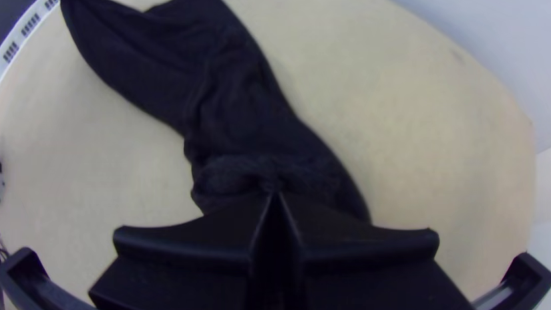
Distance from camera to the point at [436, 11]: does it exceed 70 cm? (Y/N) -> N
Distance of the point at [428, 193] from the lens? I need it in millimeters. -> About 219 mm.
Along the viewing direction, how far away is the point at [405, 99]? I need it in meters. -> 0.251 m or so.
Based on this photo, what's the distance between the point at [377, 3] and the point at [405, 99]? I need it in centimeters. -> That's roughly 20.4 cm.
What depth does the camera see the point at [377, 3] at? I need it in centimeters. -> Its depth is about 30.8 cm.
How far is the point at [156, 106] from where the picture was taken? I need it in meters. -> The point at [156, 106] sits about 0.216 m away.
